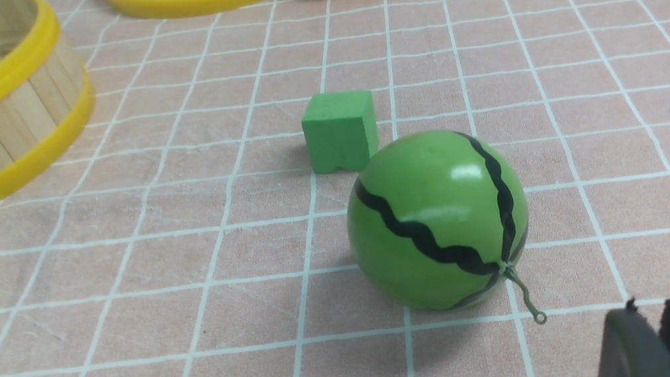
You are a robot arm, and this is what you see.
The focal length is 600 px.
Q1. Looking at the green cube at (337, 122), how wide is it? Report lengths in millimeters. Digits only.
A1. 41

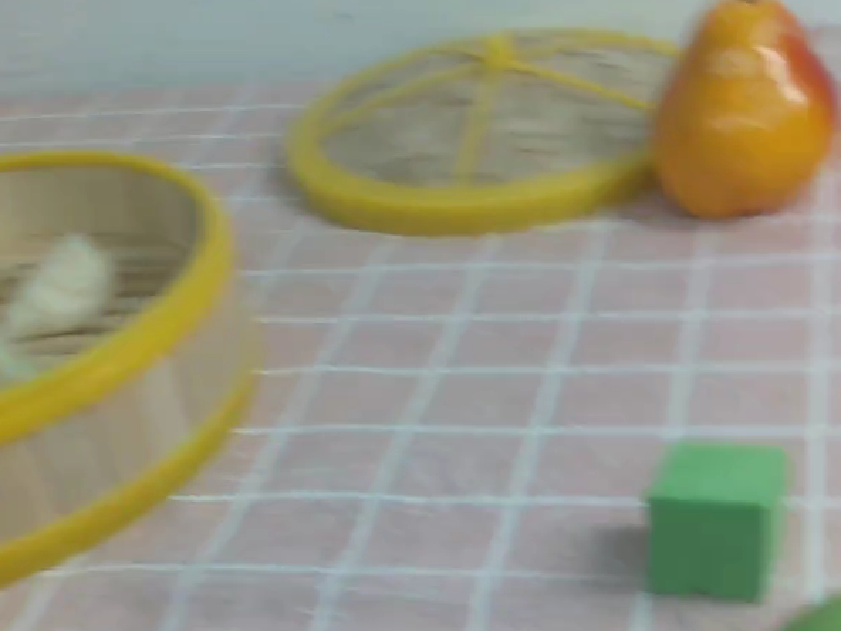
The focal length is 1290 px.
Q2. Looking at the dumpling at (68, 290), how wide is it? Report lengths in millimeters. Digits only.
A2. 30

